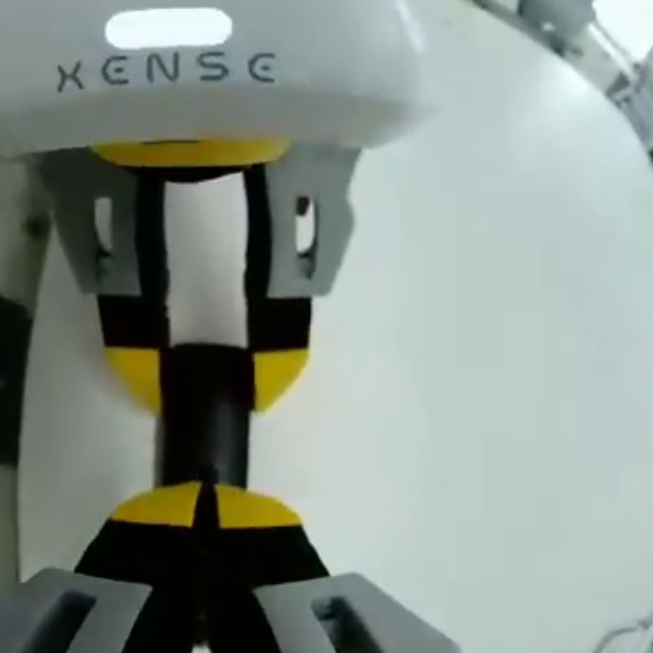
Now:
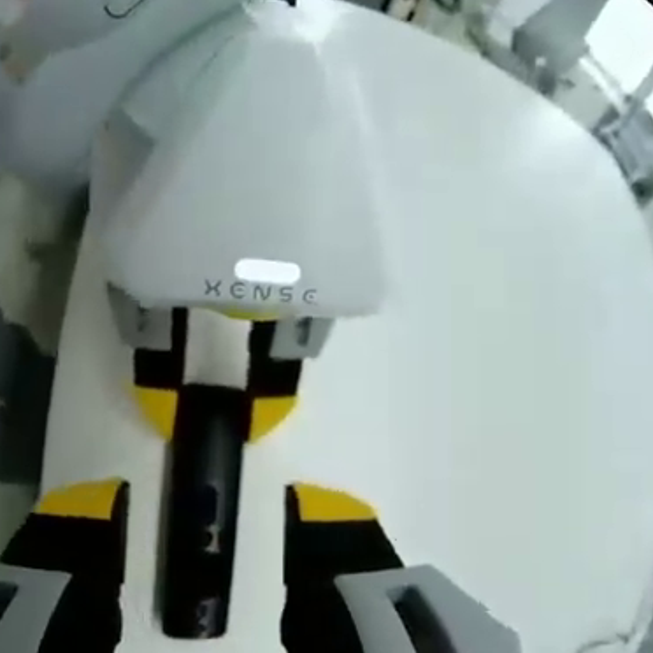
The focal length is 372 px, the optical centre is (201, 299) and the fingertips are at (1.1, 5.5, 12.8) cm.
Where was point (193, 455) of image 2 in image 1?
[189, 435]
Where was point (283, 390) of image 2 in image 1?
[290, 342]
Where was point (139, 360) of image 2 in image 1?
[104, 311]
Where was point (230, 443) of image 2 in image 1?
[234, 415]
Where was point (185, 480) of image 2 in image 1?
[180, 466]
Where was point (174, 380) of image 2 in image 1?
[158, 339]
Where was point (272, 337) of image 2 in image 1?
[270, 270]
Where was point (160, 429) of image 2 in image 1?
[149, 402]
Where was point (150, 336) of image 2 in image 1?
[114, 278]
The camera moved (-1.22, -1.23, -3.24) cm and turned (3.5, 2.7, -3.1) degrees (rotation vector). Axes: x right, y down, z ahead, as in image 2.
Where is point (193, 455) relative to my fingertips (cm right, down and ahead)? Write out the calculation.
Match in image 1: (189, 435)
Lens distortion: small
With the camera's turn undone = (189, 435) rotated by (-3.5, -2.7, 3.1) degrees = (163, 460)
Disparity in x = 163 - 193 = -30 px
Pixels from centre = 163 - 201 = -38 px
Depth = (focal length * move right - pixels from centre * move ahead) / disparity = (372 * (-1.22) - (-38) * (-3.24)) / (-30) = (-453.84 - 123.12) / (-30) = -576.96 / (-30) = 19.2 cm
Right of the camera ≈ -0.4 cm
Down from the camera ≈ 8.6 cm
From the fingertips = (right, down, depth) - fingertips = (-0.4, 8.6, 19.2) - (1.1, 5.5, 12.8) = (-1.5, 3.1, 6.4) cm
Between the fingers? no
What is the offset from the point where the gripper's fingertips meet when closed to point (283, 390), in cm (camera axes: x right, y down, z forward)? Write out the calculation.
Match in image 1: (290, 342)
Lens distortion: too large to triangulate
Depth ≈ 16.9 cm
Right of the camera ≈ 3.9 cm
Down from the camera ≈ 4.3 cm
From the fingertips = (right, down, depth) - fingertips = (3.9, 4.3, 16.9) - (1.1, 5.5, 12.8) = (2.8, -1.2, 4.1) cm
Between the fingers? no
